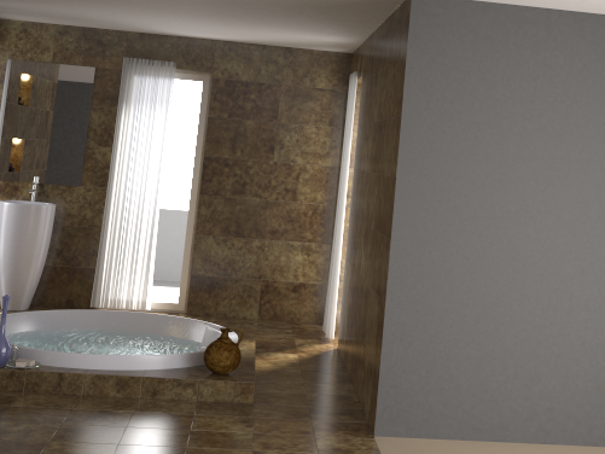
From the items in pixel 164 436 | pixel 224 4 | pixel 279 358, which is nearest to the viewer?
pixel 164 436

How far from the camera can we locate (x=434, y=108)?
237 inches

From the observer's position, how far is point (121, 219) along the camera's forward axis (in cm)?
973

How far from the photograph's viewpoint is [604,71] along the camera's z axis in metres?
6.04

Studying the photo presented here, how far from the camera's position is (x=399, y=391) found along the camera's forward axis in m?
6.11

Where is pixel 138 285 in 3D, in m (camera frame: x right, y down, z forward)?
(-1.44, 0.48, 9.79)

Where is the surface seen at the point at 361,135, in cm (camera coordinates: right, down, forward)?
(46, -71, 821)

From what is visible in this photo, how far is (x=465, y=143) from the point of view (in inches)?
237

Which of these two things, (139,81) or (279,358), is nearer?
(279,358)

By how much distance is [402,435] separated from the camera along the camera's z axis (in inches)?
241

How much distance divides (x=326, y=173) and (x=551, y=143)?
397 centimetres

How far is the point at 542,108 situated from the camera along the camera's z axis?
19.8 feet

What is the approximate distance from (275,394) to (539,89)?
8.43 ft

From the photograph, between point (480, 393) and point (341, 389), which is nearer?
point (480, 393)

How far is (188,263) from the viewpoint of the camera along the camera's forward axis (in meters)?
9.94

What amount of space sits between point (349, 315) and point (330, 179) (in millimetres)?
2144

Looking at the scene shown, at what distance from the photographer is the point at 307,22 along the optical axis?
7.76 metres

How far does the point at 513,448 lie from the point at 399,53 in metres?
2.36

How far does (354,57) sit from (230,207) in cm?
178

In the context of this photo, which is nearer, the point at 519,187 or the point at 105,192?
the point at 519,187

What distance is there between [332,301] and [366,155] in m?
1.72

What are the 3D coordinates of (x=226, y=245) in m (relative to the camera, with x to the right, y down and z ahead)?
(-0.68, 0.15, 9.83)

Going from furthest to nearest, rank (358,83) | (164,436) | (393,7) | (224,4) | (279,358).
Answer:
1. (358,83)
2. (279,358)
3. (224,4)
4. (393,7)
5. (164,436)
